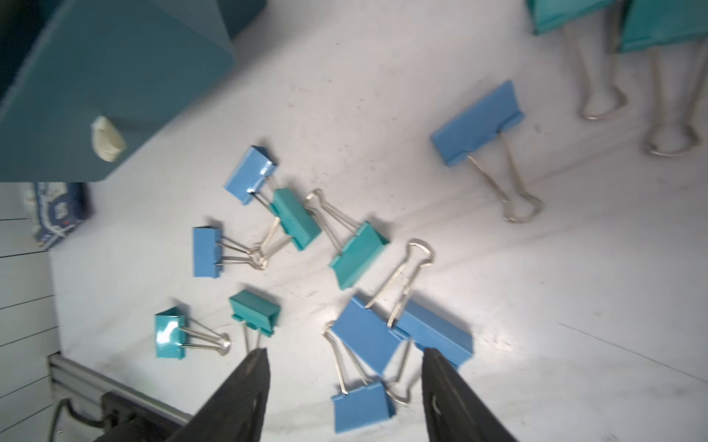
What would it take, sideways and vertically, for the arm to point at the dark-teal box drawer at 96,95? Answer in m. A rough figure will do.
0.14 m to the left and 0.08 m up in the end effector's frame.
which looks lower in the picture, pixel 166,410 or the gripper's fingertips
In the picture, pixel 166,410 appears lower than the gripper's fingertips.
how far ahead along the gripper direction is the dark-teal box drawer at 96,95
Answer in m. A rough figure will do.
Still 0.09 m.
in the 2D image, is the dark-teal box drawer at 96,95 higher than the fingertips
Yes.
